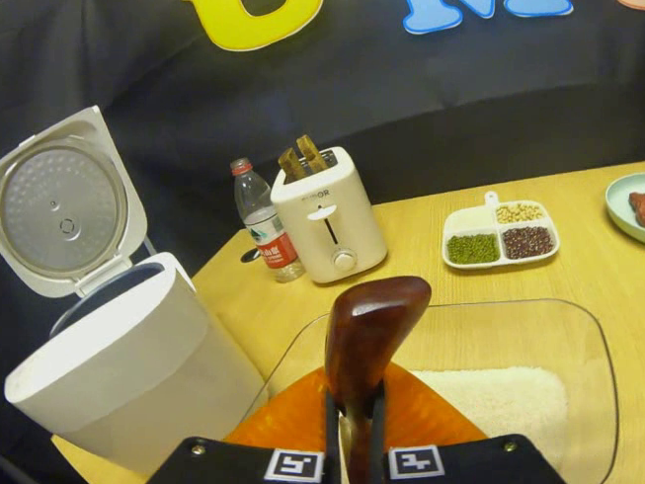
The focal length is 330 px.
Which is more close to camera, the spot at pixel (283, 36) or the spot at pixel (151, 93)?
spot at pixel (283, 36)

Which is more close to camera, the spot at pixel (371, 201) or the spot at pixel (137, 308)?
spot at pixel (137, 308)

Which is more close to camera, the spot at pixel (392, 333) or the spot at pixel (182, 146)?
spot at pixel (392, 333)

